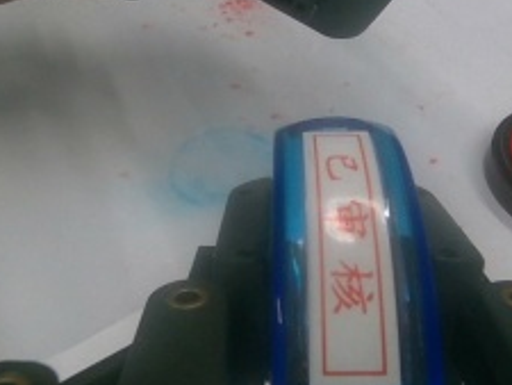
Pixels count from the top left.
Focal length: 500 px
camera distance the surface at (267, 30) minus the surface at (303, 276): 7.7 in
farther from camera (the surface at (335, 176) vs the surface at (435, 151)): the surface at (435, 151)
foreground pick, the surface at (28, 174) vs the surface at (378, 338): the surface at (378, 338)
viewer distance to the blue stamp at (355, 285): 2.9 in
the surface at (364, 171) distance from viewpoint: 3.4 in
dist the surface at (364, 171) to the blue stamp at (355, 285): 0.8 in
